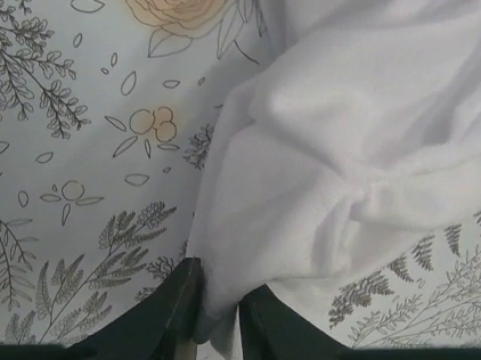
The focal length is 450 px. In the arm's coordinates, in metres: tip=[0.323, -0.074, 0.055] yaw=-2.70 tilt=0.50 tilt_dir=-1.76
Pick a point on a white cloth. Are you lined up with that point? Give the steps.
White cloth: at (427, 81)
Spot straight below the gripper: (185, 213)
Offset right in the picture ≈ 0.056 m
Offset up in the picture ≈ 0.062 m
Picture right, in the arm's axes = (cos(yaw), sin(yaw)) = (cos(-2.70), sin(-2.70)) = (-0.904, -0.427)
Picture up, in the arm's axes = (-sin(yaw), cos(yaw)) = (0.427, -0.904)
Move = offset right × picture right + offset up × picture up = 0.056 × (-0.904, -0.427) + 0.062 × (0.427, -0.904) = (-0.024, -0.080) m
Goal = tip + move = (0.323, -0.074) + (-0.024, -0.080) = (0.299, -0.154) m
Distance to move = √((-0.024)² + (-0.080)²) = 0.084 m
Lined up (within 0.02 m)? 0.084 ≥ 0.02, so no
